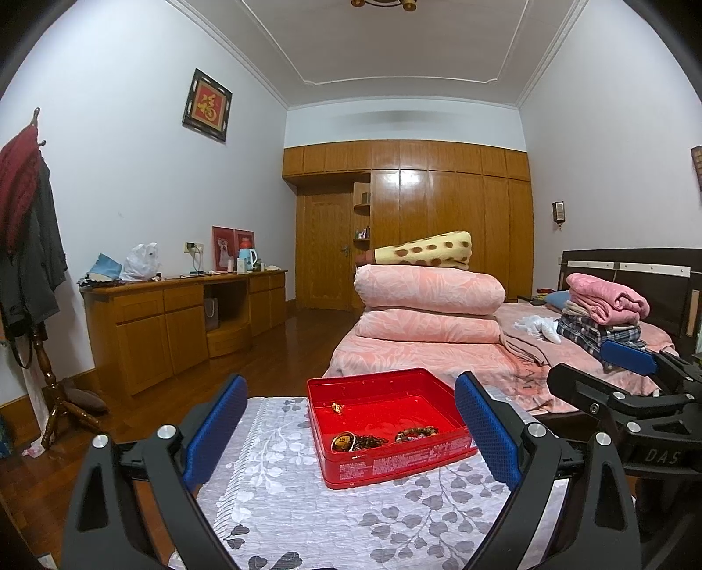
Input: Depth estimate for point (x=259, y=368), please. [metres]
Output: about 1.799 metres
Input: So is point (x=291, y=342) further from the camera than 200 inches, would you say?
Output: no
